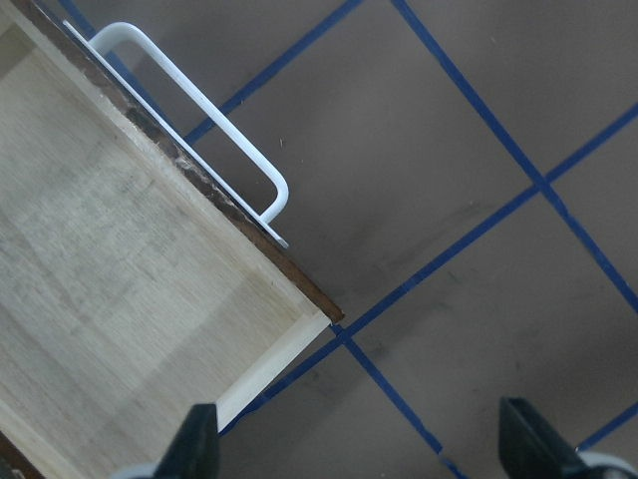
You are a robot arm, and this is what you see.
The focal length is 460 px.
Prompt: Please identify which of the spot at (492,117) and the spot at (150,290) is nearest the camera. Answer in a sentence.
Response: Depth-wise, of the spot at (492,117) and the spot at (150,290), the nearer is the spot at (150,290).

Prompt: Please identify which of the spot at (519,65) and the spot at (176,322) is nearest the camera. Answer in a sentence.
Response: Depth-wise, of the spot at (519,65) and the spot at (176,322), the nearer is the spot at (176,322).

Prompt: Depth of the spot at (243,50) from the viewer? A rough figure will do. Answer in a sentence.
Response: The camera is separated from the spot at (243,50) by 43 cm.

